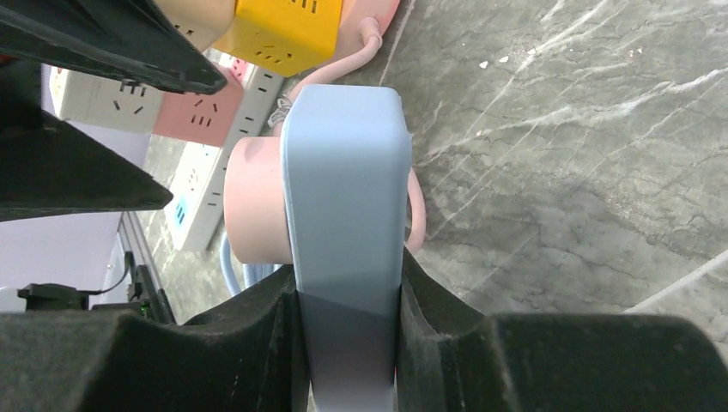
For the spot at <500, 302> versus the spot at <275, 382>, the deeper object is the spot at <500, 302>.
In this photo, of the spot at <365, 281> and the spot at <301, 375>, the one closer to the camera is the spot at <365, 281>.
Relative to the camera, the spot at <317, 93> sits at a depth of 9.2cm.
